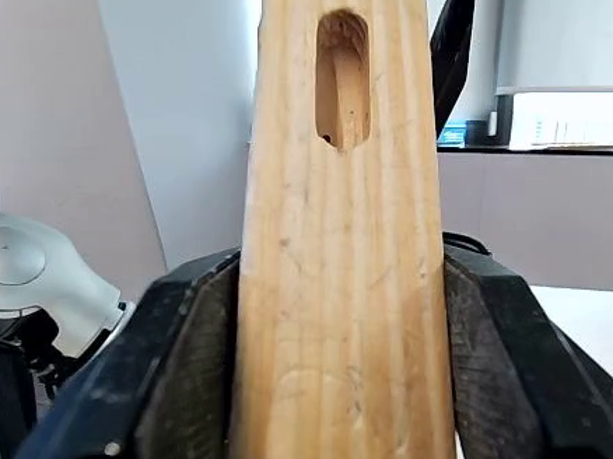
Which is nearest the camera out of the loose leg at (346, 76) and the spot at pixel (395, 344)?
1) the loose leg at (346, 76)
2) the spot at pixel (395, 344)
2) the spot at pixel (395, 344)
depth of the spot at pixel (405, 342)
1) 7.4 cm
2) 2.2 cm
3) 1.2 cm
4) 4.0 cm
1) 7.4 cm
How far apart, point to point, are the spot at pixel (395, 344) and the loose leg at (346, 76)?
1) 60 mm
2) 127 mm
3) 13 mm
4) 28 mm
1) 60 mm
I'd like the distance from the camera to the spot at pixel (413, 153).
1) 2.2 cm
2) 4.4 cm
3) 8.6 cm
3) 8.6 cm
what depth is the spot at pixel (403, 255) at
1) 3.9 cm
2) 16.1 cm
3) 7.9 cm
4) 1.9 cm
3) 7.9 cm
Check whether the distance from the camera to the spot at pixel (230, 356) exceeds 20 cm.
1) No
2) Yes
1) No
